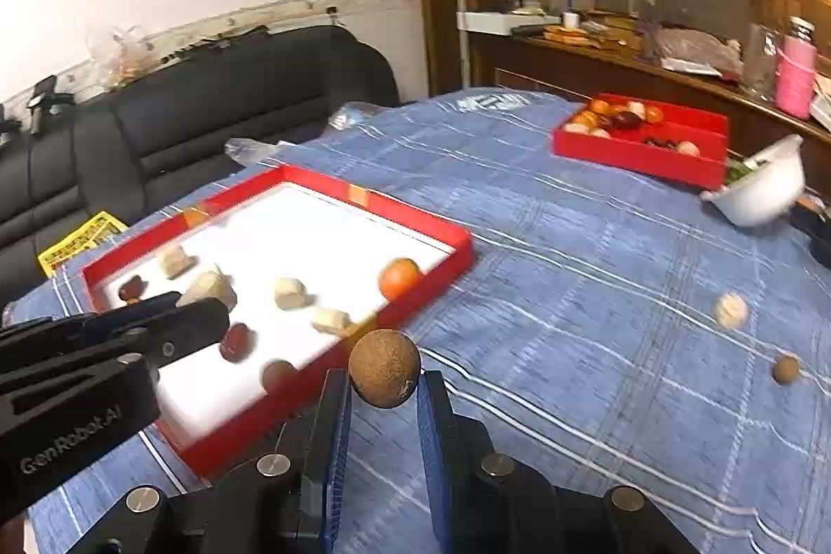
Mirror this picture across its horizontal midline: is the white bowl at (x=741, y=199) now left or right of centre? right
Turning the photo upside down by flipping it top to bottom, on which side would the smaller red tray at (x=686, y=124) appear, right or left? right
